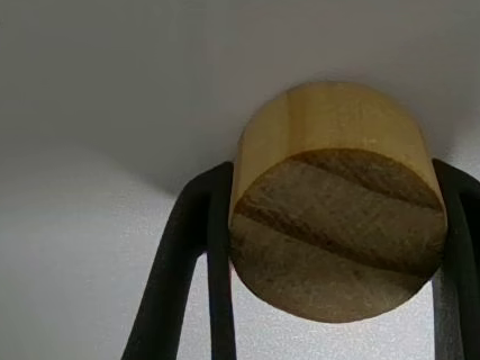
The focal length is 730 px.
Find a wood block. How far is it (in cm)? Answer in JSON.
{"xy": [337, 207], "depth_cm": 9.4}
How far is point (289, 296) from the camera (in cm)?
10.3
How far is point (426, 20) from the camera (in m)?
0.105
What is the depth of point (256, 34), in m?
0.105
